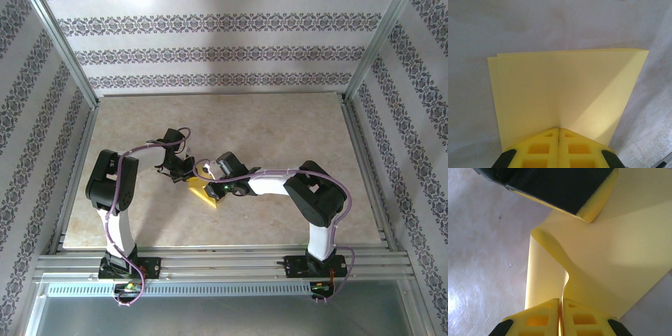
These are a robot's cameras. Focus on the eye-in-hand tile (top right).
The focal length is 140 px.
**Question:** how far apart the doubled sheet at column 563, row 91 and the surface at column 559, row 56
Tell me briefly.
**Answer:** approx 2.1 centimetres

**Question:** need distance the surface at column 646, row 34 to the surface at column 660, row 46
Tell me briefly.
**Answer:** Close to 3.0 centimetres.

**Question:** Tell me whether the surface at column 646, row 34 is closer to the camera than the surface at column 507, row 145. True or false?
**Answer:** False

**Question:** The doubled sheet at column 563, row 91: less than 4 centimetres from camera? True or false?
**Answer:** False

